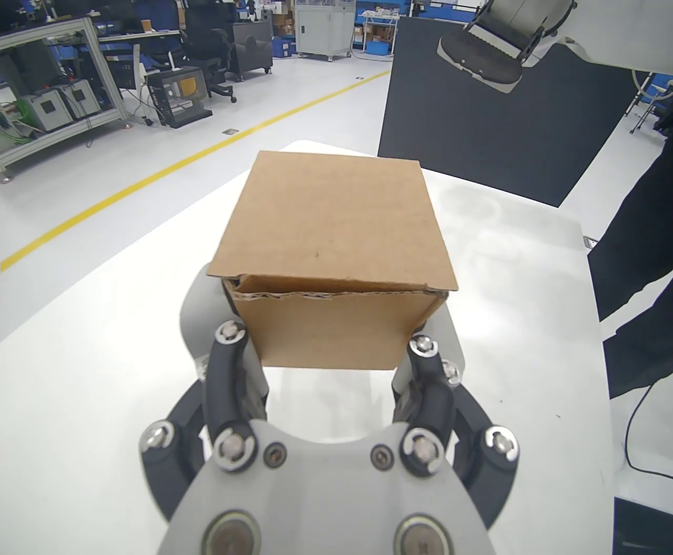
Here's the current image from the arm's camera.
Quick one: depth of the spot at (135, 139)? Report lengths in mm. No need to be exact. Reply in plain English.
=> 2115 mm from the camera.
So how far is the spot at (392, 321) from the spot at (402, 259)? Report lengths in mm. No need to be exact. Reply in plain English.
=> Around 26 mm, point to point.
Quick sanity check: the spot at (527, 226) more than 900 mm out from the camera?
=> No.
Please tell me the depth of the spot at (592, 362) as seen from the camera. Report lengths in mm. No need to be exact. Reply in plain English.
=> Somewhere near 248 mm.
